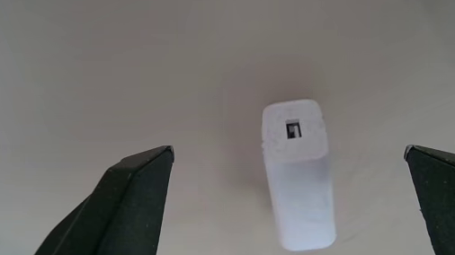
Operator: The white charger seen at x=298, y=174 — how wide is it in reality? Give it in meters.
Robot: 0.020 meters
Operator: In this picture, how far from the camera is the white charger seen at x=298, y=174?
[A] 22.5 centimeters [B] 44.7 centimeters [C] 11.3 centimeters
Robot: C
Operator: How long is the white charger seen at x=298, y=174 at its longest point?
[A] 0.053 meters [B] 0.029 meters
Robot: A
